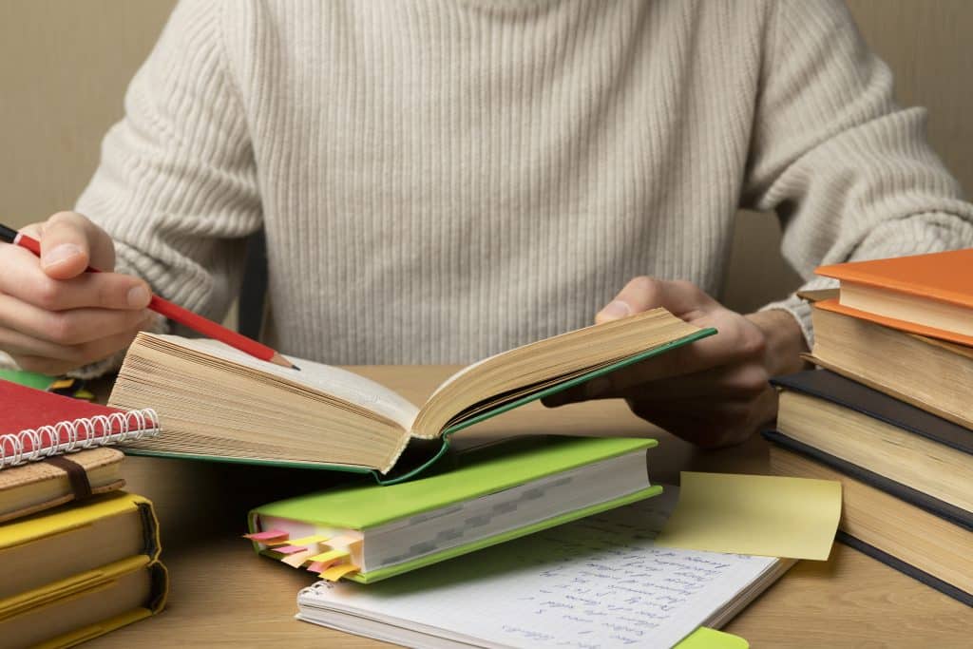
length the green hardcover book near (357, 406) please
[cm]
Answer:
It's about 25.6cm long.
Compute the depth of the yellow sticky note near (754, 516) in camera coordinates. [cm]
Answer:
I'd say 70.1cm.
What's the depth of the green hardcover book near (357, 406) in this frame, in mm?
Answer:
The green hardcover book near (357, 406) sits about 657mm away.
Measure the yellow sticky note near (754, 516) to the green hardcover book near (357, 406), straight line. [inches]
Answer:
Estimated: 7.4in.
